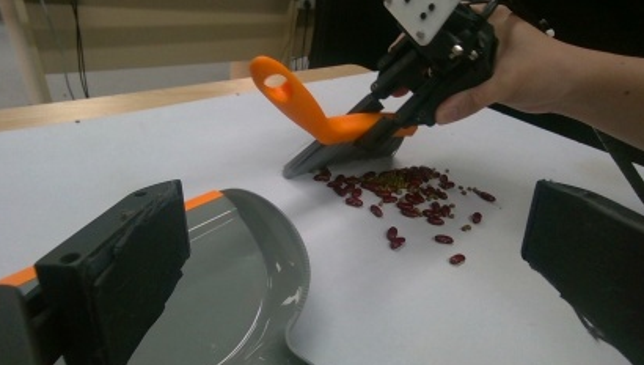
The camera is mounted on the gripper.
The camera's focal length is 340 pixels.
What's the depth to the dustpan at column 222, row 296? 21.0 cm
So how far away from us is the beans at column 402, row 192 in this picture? 34.6 cm
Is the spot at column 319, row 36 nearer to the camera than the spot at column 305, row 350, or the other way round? the spot at column 305, row 350
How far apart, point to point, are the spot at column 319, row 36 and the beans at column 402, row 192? 141.8 cm
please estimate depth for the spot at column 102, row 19 127.6 cm
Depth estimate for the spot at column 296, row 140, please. 40.1 cm
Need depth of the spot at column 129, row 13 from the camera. 132.4 cm
